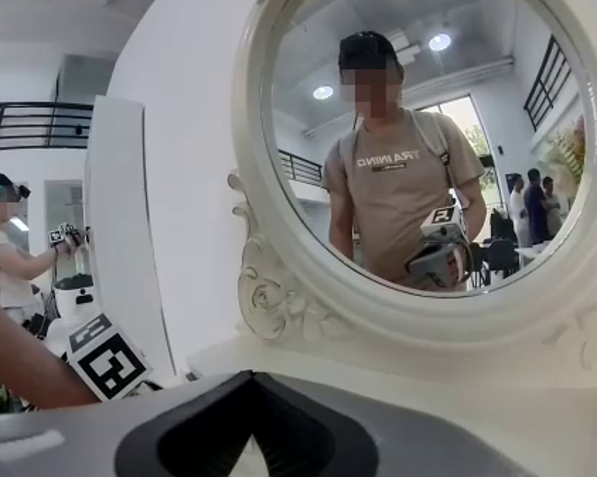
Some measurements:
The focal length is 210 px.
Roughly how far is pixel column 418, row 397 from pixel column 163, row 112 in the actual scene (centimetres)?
Roughly 102.8 cm in a straight line.
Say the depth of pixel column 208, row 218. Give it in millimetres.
500 mm.
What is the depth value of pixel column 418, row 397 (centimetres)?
I'd say 18.5 cm.
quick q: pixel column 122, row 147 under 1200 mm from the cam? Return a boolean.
true
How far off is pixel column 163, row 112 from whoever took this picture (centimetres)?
I'd say 66.6 cm.
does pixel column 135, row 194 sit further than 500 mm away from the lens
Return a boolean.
true
